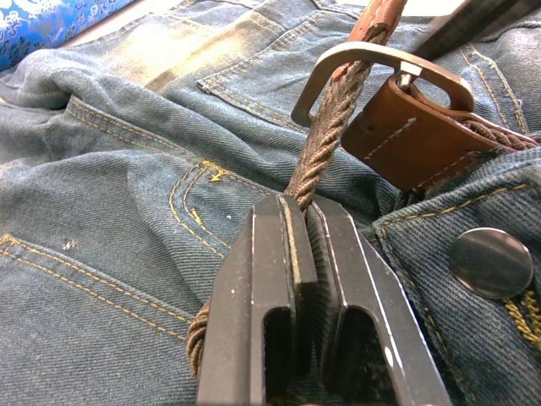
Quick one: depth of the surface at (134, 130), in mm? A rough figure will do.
approx. 194 millimetres
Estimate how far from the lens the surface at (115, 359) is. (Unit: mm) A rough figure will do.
approx. 117 millimetres
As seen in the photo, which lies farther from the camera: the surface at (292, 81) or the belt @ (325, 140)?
the surface at (292, 81)
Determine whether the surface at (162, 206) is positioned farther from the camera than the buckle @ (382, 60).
yes
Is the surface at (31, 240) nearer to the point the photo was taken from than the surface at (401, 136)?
no
